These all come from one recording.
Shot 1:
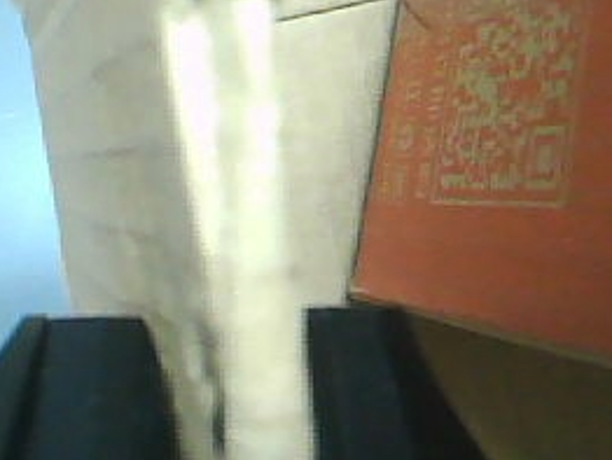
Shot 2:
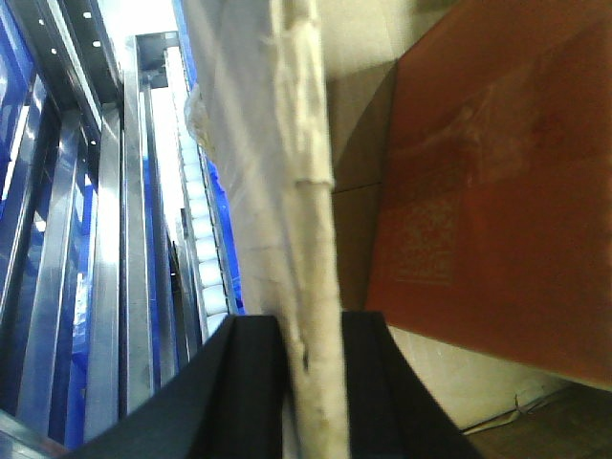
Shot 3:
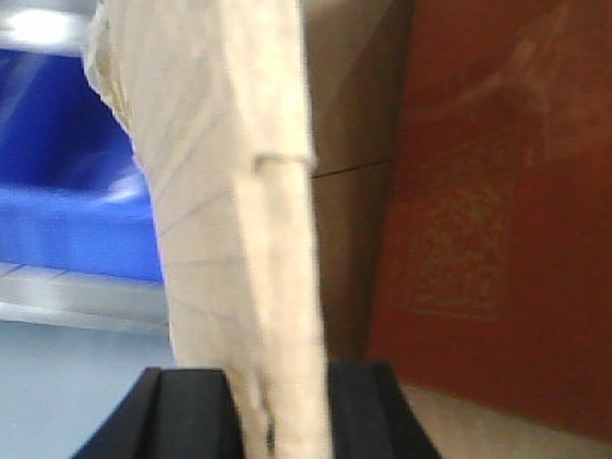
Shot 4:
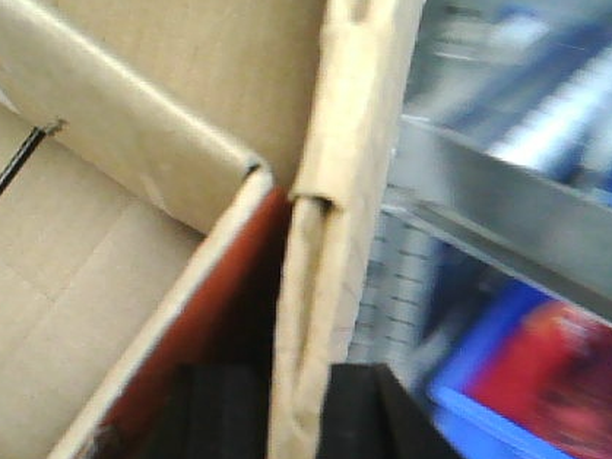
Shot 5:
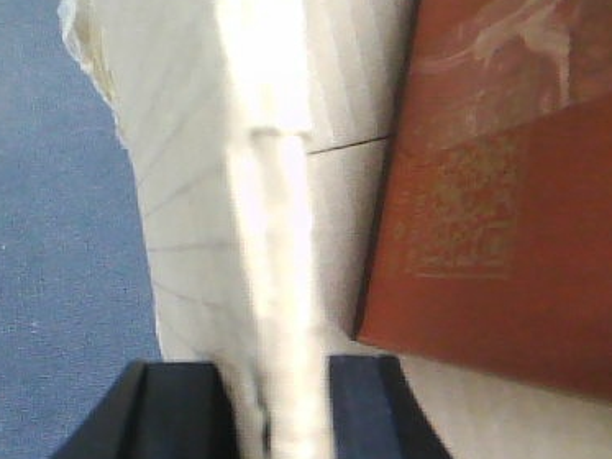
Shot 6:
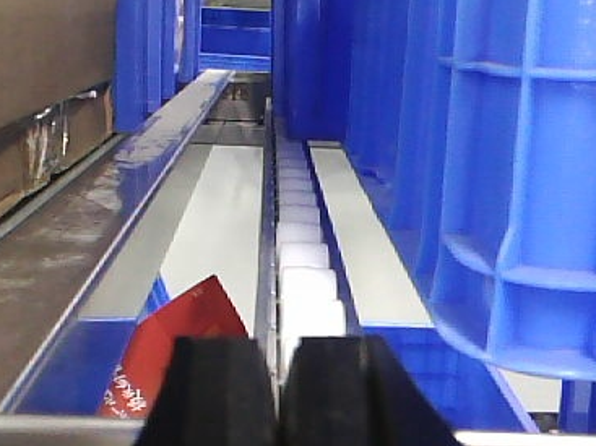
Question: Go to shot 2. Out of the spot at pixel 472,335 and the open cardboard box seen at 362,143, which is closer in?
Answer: Pretty sure it's the spot at pixel 472,335.

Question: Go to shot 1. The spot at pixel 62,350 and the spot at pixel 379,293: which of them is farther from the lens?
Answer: The farther one is the spot at pixel 379,293.

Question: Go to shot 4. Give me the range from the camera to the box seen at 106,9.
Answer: The depth is 29.4 centimeters.

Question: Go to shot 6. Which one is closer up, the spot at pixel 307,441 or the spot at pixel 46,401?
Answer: The spot at pixel 307,441 is the nearer one.

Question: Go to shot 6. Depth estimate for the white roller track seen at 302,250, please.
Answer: About 37.0 centimeters from the camera.

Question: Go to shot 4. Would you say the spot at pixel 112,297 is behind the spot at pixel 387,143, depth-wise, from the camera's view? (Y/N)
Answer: Y

